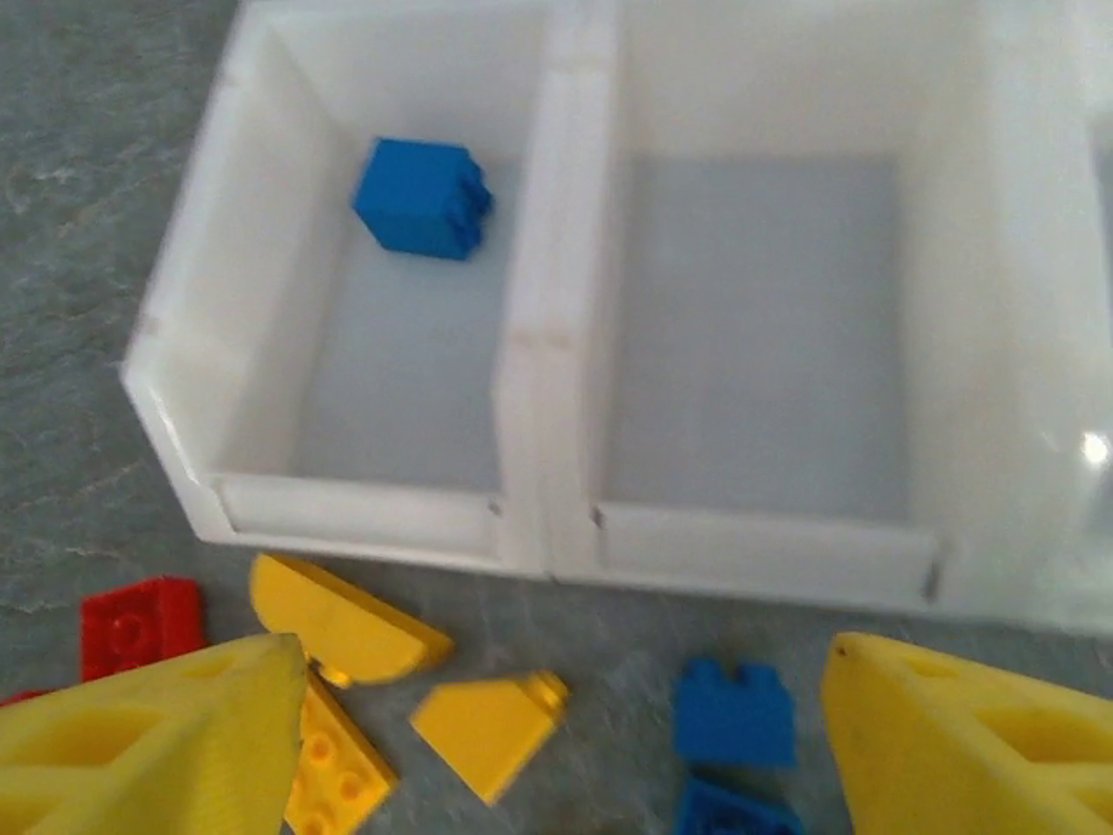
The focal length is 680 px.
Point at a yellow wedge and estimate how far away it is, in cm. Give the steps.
Location: (489, 728)
Endpoints: (456, 684), (535, 752)
Span in pixels = sqrt((535 - 456)^2 + (752 - 684)^2) = 104 px
Physical span ≈ 2.9 cm
Depth = focal length * physical span / span in pixels = 680 * 2.9 / 104 = 19.0 cm
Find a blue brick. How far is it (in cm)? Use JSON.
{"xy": [734, 710], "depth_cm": 18.4}
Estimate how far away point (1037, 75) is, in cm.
17.3
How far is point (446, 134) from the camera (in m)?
0.273
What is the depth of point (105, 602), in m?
0.233
